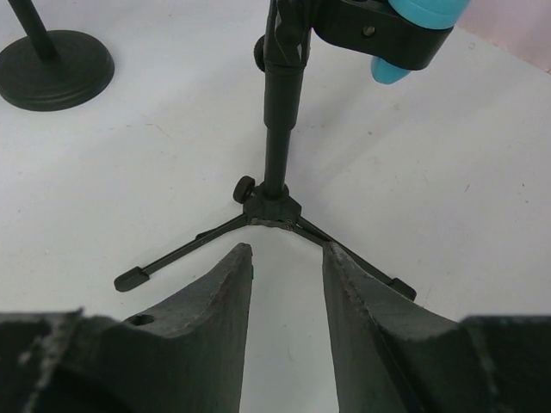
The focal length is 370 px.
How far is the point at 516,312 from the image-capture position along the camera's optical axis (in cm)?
27.5

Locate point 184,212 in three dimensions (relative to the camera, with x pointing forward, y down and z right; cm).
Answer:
(30.8, 0.5, -7.4)

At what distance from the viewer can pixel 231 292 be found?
95mm

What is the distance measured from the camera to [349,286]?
0.318 ft

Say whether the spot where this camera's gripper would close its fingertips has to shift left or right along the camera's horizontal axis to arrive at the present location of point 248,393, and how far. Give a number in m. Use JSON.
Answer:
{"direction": "left", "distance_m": 0.022}

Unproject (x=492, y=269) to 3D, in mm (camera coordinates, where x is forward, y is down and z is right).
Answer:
(294, 52, 177)

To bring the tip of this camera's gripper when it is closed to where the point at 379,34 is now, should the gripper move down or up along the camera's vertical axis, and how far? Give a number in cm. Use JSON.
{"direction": "up", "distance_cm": 8.9}

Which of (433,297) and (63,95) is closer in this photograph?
(433,297)

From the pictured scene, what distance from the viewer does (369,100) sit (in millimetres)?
393

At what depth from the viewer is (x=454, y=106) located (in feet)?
1.301

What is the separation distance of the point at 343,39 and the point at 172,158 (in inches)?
8.66

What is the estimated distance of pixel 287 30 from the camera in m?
0.149

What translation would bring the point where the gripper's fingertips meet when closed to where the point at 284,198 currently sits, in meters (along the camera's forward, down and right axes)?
(0.119, -0.024, 0.002)

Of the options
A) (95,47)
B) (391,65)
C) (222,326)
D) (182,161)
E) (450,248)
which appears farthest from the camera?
(95,47)

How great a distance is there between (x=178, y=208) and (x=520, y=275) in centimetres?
28.5

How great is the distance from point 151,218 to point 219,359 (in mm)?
245

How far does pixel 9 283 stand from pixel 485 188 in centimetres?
39.9

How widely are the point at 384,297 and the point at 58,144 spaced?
34.2 centimetres

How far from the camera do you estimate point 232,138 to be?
1.159ft

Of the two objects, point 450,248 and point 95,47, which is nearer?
point 450,248

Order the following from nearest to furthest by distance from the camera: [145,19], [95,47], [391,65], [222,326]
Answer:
[222,326]
[391,65]
[95,47]
[145,19]

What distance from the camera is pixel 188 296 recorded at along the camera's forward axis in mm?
92

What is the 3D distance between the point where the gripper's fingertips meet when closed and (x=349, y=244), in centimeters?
16.1

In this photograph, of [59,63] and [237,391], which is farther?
[59,63]

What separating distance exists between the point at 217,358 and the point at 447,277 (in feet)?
0.861

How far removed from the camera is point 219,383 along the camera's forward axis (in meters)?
0.075

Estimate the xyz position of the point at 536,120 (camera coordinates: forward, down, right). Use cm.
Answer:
(39.3, -9.5, 28.6)
